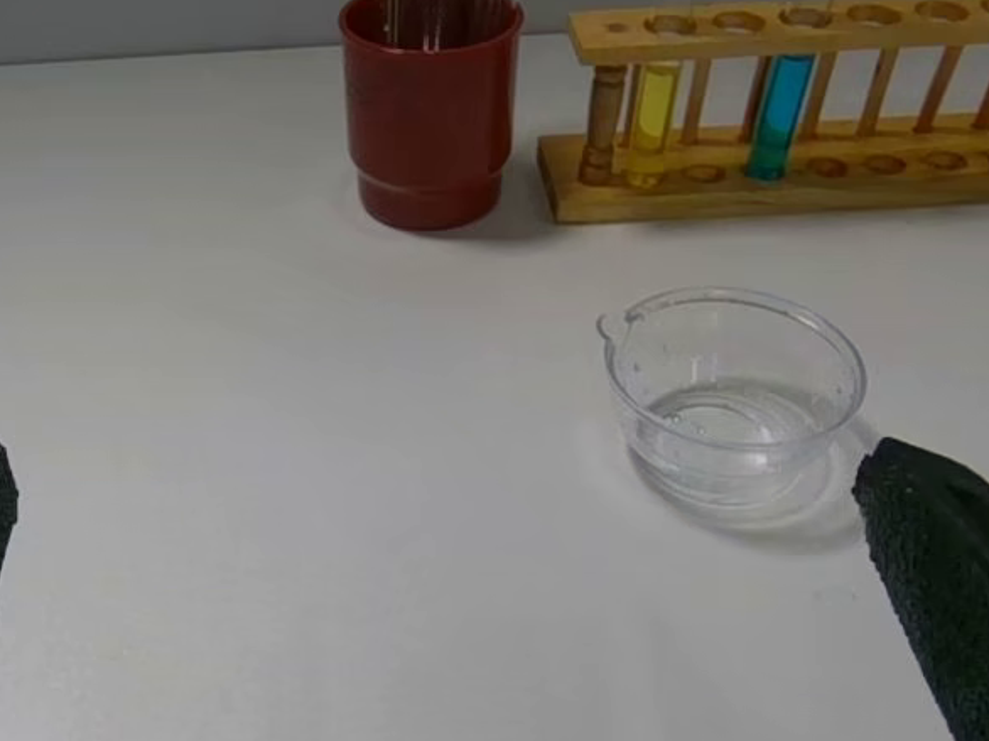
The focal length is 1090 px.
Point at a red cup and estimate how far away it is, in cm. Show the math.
Location: (429, 70)
Opposite edges: (346, 105), (510, 105)
Size in the image = 510 - 346 = 164 px
Actual size: about 7.2 cm
Distance from the camera = focal length * actual size / size in the image = 1090 * 7.2 / 164 = 47.9 cm
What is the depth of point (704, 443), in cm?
36.7
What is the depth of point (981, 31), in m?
0.447
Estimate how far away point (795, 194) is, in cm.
50.1
